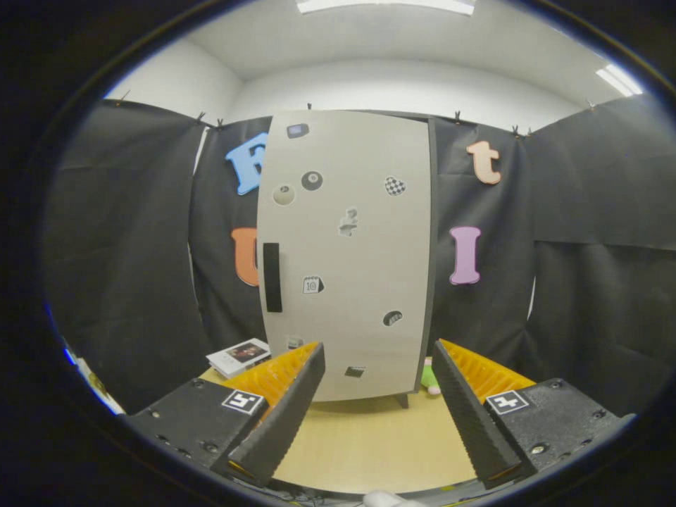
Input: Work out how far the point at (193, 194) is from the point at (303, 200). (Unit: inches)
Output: 37.5 inches
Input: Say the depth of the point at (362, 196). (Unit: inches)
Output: 16.4 inches
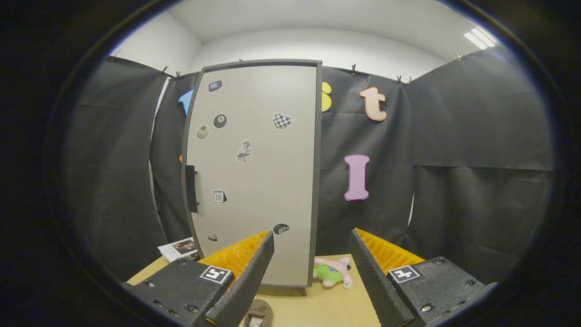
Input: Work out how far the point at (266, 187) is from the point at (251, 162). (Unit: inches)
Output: 3.2 inches
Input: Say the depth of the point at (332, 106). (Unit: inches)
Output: 37.6 inches
